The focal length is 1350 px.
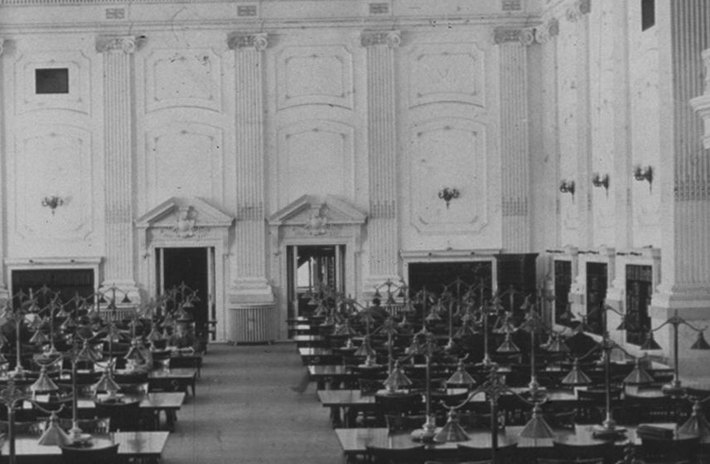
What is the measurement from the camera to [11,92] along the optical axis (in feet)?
103

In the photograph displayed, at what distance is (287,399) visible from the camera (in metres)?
20.8

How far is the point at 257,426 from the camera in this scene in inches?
707

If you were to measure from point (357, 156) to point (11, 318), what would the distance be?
11.2 m

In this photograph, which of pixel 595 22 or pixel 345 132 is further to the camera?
pixel 345 132

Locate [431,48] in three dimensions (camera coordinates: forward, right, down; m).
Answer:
(31.88, 1.80, -4.33)

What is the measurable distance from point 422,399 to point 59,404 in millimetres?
3746

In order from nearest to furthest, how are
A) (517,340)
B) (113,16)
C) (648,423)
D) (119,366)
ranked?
(648,423) → (119,366) → (517,340) → (113,16)

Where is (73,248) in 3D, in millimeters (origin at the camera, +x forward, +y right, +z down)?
(31477, -6608, 400)

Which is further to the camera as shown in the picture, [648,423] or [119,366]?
[119,366]

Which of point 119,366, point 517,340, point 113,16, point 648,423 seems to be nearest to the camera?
point 648,423

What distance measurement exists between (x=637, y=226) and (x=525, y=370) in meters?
7.88

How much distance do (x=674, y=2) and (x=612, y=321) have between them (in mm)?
6461

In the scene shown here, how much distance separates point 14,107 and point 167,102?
11.9ft

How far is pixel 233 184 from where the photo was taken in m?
31.7

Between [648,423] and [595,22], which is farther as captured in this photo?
[595,22]

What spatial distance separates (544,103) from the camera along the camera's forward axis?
104ft

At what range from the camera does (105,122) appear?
103ft

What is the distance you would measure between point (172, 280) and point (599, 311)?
10.7m

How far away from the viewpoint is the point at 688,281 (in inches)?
838

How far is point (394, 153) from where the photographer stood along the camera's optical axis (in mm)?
31696

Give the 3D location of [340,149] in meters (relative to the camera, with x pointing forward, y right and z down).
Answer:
(31.91, -0.35, -1.95)

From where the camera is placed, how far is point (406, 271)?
1245 inches
